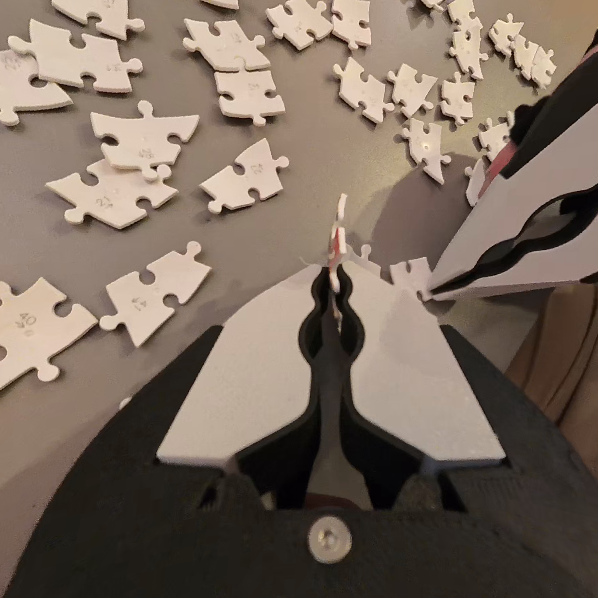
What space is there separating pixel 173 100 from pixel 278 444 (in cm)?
15.7

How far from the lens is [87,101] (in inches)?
5.87

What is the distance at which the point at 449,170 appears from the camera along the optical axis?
0.211 meters

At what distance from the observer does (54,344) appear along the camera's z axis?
0.129 metres

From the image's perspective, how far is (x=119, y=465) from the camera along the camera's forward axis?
66 mm

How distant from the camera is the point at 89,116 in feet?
0.487

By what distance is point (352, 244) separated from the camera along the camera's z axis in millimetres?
178

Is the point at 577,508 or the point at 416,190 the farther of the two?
the point at 416,190

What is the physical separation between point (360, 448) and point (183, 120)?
0.151 metres

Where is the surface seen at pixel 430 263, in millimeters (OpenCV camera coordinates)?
(76, -20, 193)

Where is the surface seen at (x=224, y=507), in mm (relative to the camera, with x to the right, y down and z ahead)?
(-11, 33, 58)

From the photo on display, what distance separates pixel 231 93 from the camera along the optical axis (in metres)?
0.168

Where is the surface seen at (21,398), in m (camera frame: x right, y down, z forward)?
(-0.090, 0.033, 0.126)

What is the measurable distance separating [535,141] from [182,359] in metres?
0.150

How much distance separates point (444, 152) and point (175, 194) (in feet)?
0.535

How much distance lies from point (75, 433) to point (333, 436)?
0.319ft

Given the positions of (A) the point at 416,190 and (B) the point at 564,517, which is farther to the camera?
(A) the point at 416,190

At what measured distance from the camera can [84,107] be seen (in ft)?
0.487

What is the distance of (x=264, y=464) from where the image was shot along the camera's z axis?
2.68 inches
